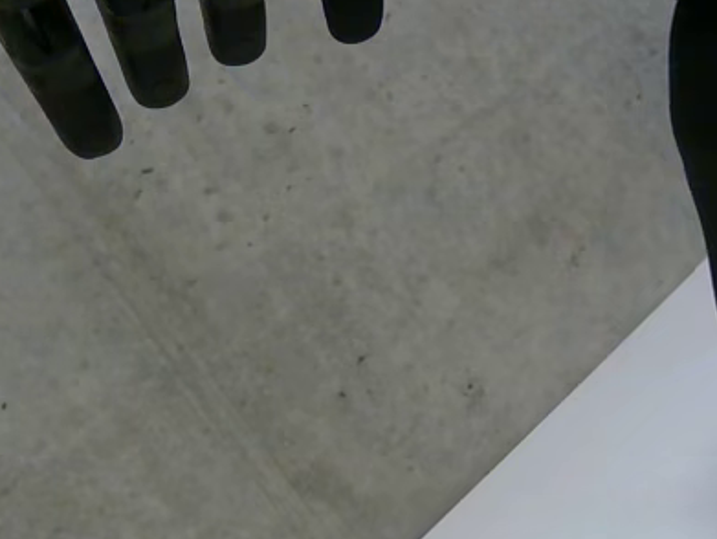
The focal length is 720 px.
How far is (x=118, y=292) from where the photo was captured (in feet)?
2.07

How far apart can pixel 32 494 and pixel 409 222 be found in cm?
42.7

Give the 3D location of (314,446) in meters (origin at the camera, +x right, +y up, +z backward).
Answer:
(-0.040, -0.162, -0.652)

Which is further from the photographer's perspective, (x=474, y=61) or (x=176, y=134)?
(x=474, y=61)

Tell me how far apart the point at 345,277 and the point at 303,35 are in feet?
0.85

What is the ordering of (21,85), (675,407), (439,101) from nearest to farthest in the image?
(675,407)
(21,85)
(439,101)

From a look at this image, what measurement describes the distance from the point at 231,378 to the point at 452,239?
27.3cm

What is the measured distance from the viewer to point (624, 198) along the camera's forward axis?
0.85 metres

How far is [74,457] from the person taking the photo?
1.912ft

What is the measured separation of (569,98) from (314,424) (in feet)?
1.64

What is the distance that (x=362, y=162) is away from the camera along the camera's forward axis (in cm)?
74.6

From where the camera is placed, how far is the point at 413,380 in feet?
2.30

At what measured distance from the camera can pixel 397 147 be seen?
2.509ft

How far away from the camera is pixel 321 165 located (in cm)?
73.0

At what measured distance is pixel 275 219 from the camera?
27.48 inches

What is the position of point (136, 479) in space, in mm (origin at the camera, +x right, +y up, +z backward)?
(-185, -176, -594)

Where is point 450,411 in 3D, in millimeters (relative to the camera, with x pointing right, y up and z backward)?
(91, -141, -706)

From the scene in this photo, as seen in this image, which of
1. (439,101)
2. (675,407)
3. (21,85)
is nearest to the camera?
(675,407)

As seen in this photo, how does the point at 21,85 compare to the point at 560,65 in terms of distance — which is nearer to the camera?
the point at 21,85

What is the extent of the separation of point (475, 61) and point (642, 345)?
1.203ft

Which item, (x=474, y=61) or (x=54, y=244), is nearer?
(x=54, y=244)

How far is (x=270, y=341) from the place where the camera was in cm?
66.4

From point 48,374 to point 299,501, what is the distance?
0.787 feet
